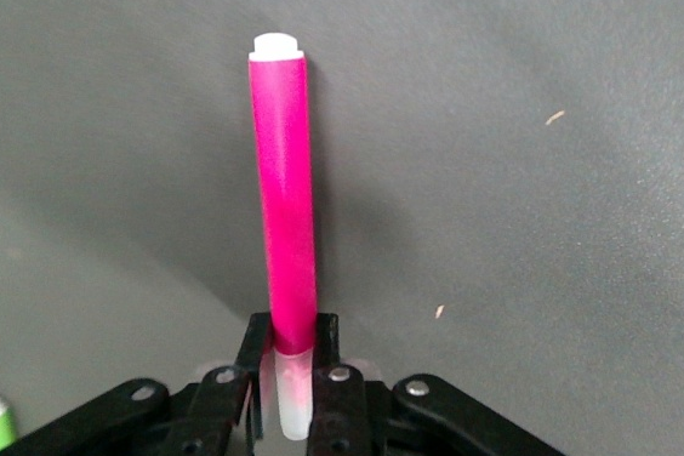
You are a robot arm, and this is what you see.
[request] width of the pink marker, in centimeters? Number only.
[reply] 1.4
